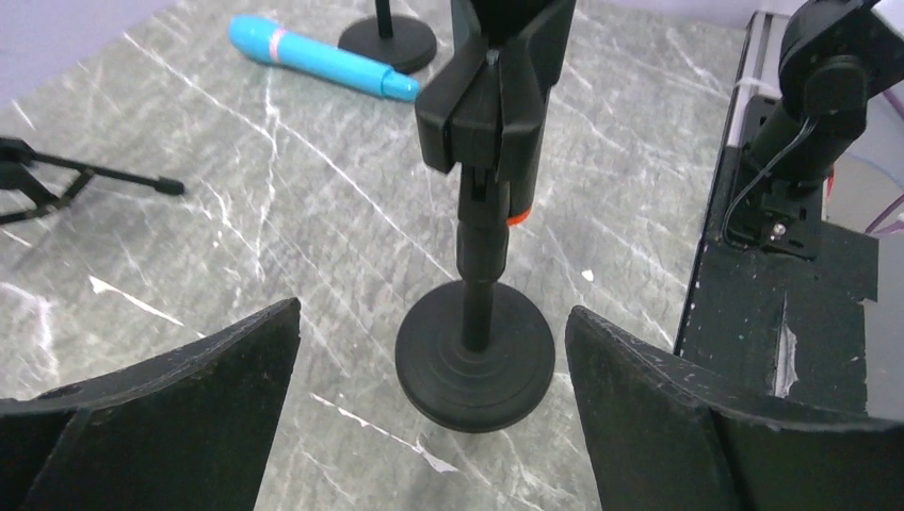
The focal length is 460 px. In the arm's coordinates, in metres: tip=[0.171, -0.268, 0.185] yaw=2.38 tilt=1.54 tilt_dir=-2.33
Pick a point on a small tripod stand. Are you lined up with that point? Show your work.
Small tripod stand: pixel (58, 202)
Going straight down, the gripper lands at: (447, 453)
Offset right in the image ≈ -0.332 m
Offset up in the image ≈ 0.190 m
Image right, in the arm's axes = (cos(yaw), sin(yaw)) = (cos(2.38), sin(2.38)) = (-0.724, 0.690)
Image up, in the arm's axes = (-sin(yaw), cos(yaw)) = (-0.690, -0.724)
Move = offset right × image right + offset up × image up = -0.332 × (-0.724, 0.690) + 0.190 × (-0.690, -0.724) = (0.109, -0.367) m
New position = tip + move = (0.171, -0.268) + (0.109, -0.367) = (0.280, -0.635) m
Distance to move = √(0.109² + (-0.367)²) = 0.383 m
Lined up (within 0.02 m)? 0.383 ≥ 0.02, so no
